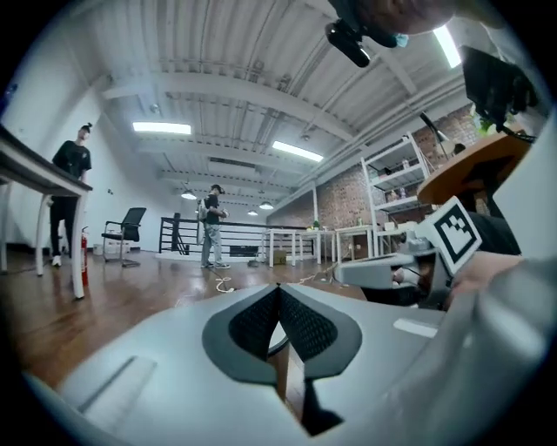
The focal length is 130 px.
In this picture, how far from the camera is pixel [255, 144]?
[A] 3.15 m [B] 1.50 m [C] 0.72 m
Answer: [A]
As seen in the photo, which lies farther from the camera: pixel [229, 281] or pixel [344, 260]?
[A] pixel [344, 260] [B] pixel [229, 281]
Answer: [A]
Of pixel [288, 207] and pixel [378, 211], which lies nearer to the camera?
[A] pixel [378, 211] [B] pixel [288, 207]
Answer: [A]
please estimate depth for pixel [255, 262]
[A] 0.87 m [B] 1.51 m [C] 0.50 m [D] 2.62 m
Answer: [D]
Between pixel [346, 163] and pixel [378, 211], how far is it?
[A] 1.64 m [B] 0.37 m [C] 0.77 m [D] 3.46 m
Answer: [A]
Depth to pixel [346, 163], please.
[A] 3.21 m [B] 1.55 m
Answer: [A]
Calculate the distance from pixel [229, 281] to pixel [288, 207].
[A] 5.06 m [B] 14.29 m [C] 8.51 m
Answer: [A]
